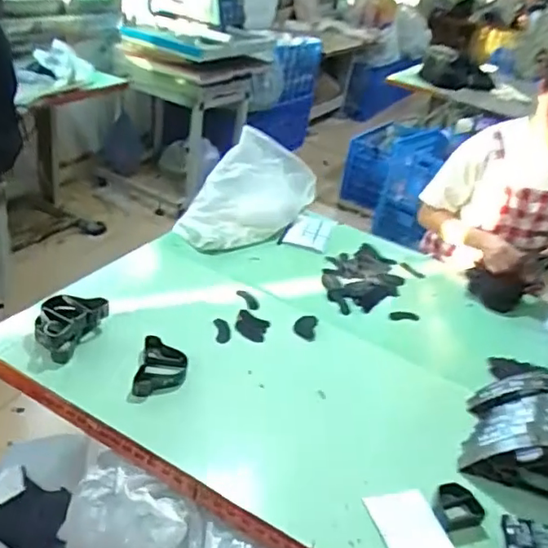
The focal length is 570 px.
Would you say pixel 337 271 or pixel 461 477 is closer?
pixel 461 477

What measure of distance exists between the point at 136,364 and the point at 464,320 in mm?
886

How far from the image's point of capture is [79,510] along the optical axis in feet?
2.930

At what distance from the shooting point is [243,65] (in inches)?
90.25

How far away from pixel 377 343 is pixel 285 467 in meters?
0.368

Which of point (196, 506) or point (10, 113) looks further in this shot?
point (10, 113)

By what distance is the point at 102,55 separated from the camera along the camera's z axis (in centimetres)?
211.5

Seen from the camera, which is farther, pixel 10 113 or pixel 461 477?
pixel 10 113

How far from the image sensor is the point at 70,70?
185.7 cm

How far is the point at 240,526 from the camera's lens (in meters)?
0.855

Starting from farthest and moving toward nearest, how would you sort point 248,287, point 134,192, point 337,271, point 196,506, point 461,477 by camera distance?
point 134,192
point 337,271
point 248,287
point 461,477
point 196,506

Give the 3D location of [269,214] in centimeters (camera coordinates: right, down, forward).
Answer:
(-1.2, -16.5, 156.2)

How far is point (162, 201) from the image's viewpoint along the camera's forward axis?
269.1 cm

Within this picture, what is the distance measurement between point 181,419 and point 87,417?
19.5 cm

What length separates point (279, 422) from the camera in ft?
3.539

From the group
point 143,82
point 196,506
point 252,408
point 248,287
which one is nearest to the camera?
point 196,506

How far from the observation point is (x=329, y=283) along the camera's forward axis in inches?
55.49

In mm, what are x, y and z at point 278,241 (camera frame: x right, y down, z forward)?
(12, -87, 1538)

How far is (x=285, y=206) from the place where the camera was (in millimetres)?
1581

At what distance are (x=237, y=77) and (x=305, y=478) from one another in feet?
5.790

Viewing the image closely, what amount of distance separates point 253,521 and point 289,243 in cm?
85.5

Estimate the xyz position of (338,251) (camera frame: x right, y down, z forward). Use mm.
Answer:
(185, -64, 1624)

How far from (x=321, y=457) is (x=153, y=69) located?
1.573m
